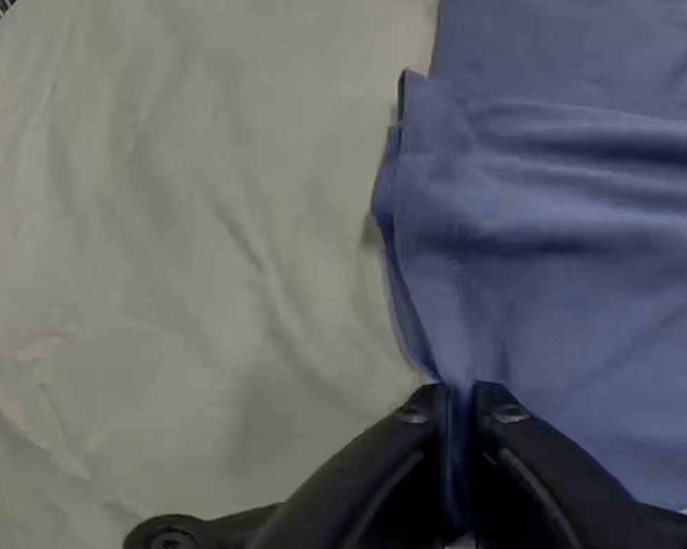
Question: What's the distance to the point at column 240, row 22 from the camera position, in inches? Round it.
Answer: about 8 inches

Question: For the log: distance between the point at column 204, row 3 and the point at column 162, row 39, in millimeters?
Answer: about 41 millimeters

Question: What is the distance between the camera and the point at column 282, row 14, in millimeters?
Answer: about 204 millimeters

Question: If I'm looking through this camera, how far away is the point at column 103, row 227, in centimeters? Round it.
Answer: about 19 centimeters

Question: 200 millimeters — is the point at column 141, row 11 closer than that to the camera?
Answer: no

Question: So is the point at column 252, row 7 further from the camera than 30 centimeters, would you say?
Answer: no

